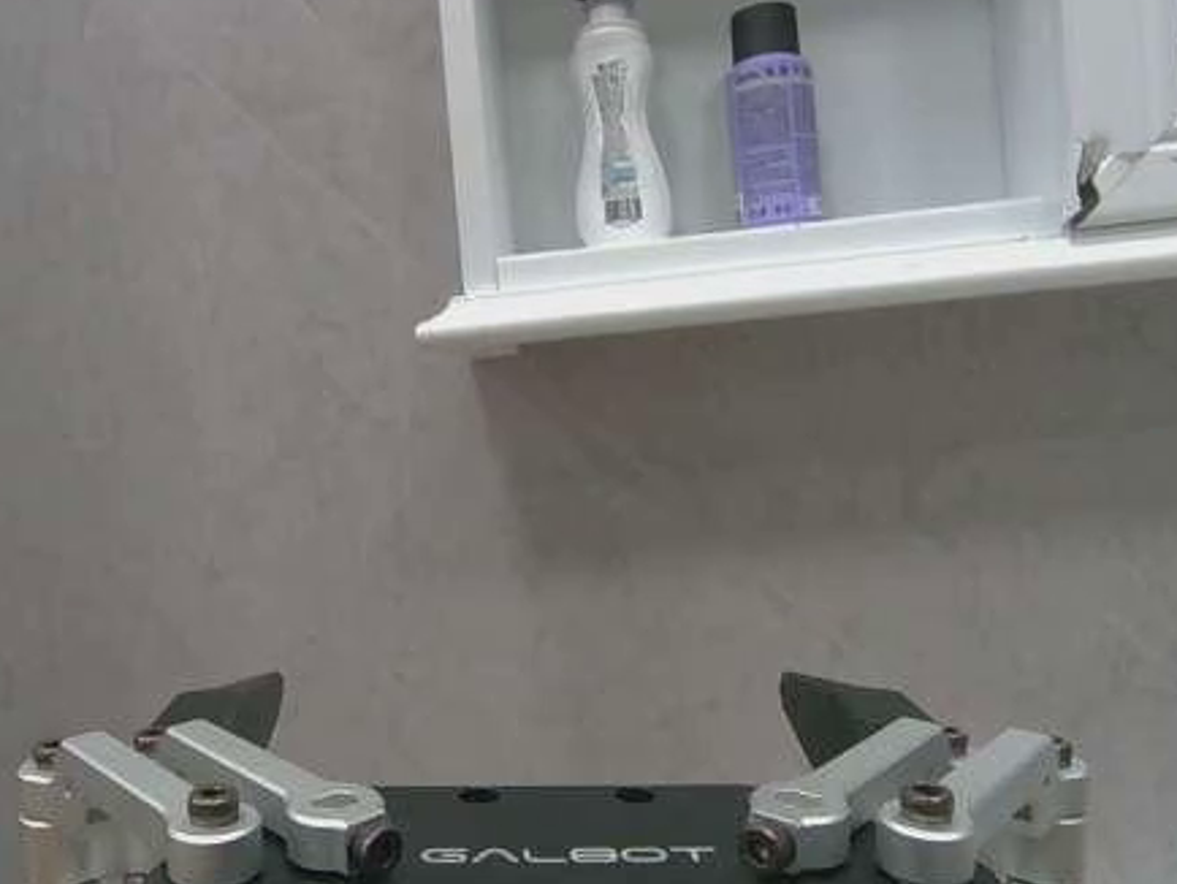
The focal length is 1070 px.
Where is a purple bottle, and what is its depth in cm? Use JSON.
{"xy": [774, 115], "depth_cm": 54.1}
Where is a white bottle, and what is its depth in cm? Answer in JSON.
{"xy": [622, 188], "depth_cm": 55.0}
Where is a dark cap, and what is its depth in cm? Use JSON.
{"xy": [766, 28], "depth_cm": 54.3}
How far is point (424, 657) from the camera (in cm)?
64.8
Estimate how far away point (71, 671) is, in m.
0.69
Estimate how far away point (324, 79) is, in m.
0.65
